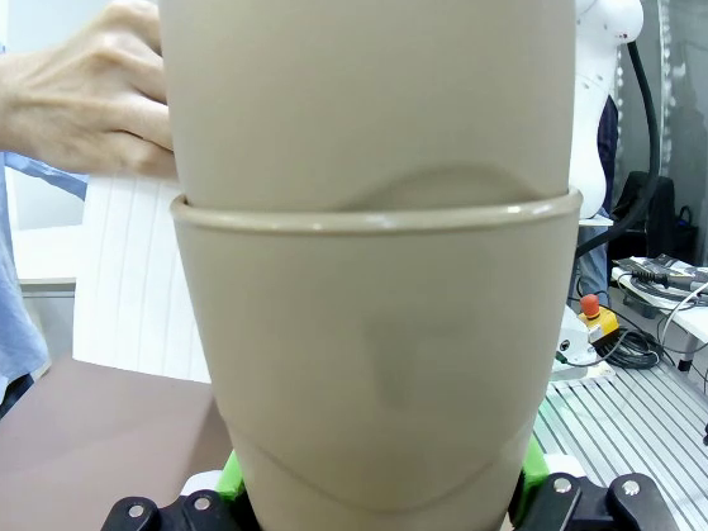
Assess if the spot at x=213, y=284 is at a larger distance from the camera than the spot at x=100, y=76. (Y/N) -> N
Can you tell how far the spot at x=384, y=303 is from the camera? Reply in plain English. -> Looking through the camera, the spot at x=384, y=303 is about 6.0 cm away.
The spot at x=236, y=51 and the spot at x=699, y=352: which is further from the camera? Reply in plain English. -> Of the spot at x=236, y=51 and the spot at x=699, y=352, the one with the larger depth is the spot at x=699, y=352.
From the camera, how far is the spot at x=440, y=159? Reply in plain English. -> The camera's distance to the spot at x=440, y=159 comes out to 5.6 cm.
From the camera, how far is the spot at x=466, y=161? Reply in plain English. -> The distance between the lens and the spot at x=466, y=161 is 5.6 cm.
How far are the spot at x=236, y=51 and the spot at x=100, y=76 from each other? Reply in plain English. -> The estimated distance from the spot at x=100, y=76 to the spot at x=236, y=51 is 15.8 cm.
